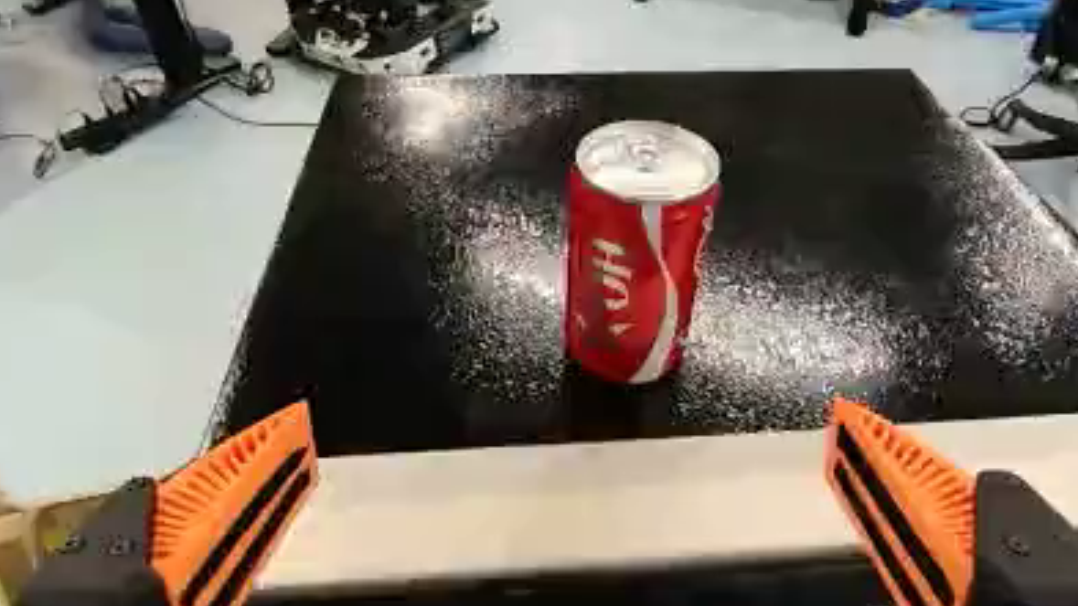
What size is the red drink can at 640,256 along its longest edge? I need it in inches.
Probably 5 inches.

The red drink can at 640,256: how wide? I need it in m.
Looks like 0.06 meters.

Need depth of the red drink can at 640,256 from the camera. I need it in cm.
Depth: 25 centimeters.

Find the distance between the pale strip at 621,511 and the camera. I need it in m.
Maybe 0.25 meters.

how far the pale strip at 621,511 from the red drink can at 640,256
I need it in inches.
About 4 inches apart.

